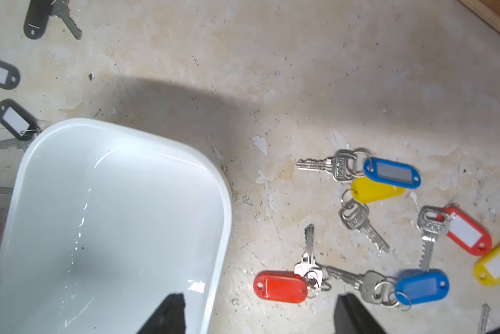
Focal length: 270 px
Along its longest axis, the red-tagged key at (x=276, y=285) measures 5 centimetres.
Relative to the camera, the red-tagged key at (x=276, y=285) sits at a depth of 25 centimetres.
